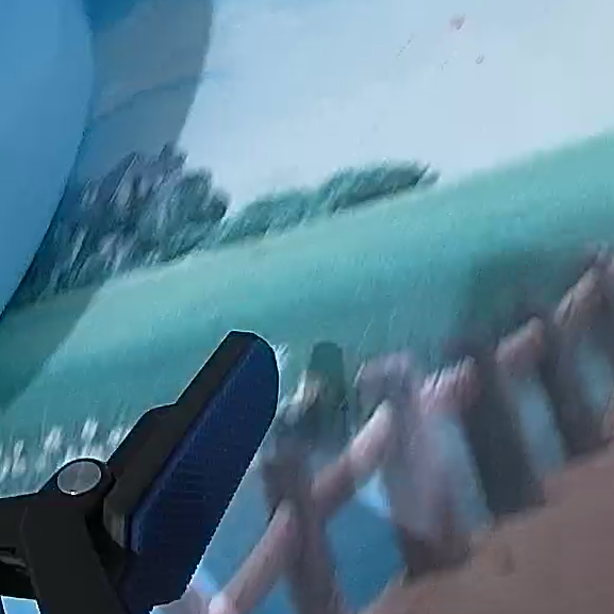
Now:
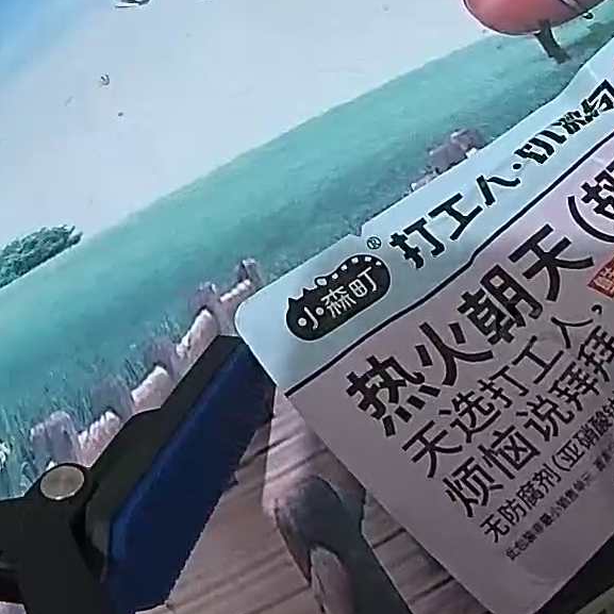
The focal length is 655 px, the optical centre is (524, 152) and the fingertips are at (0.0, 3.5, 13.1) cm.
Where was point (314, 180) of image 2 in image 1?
out of view
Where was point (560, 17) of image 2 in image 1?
out of view
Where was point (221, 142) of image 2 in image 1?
[599, 109]
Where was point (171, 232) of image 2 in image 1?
[550, 190]
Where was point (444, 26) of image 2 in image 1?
out of view
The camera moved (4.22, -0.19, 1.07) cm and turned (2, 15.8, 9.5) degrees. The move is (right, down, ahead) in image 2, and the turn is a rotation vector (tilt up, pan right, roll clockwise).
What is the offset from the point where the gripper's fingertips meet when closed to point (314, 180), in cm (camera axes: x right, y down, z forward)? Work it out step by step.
In image 1: out of view, so can't triangulate
Estimated depth ~ 12.6 cm
Right of the camera ~ -4.2 cm
Down from the camera ~ 0.6 cm
Offset = (right, down, depth) - fingertips = (-4.2, 0.6, 12.6) - (0.0, 3.5, 13.1) = (-4.2, -2.9, -0.5) cm
Is that point where the fingertips would close? no
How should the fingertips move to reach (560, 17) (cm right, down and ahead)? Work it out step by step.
In image 1: out of view, so can't triangulate
Estimated depth ~ 15.1 cm
Right of the camera = (x - centre x) * depth / focal length = (560 - 524) * 15.1 / 655 = 0.8 cm
Down from the camera = (y - centre y) * depth / focal length = (17 - 152) * 15.1 / 655 = -3.1 cm
Offset = (right, down, depth) - fingertips = (0.8, -3.1, 15.1) - (0.0, 3.5, 13.1) = (0.8, -6.6, 2.0) cm
Is that point where the fingertips would close? no
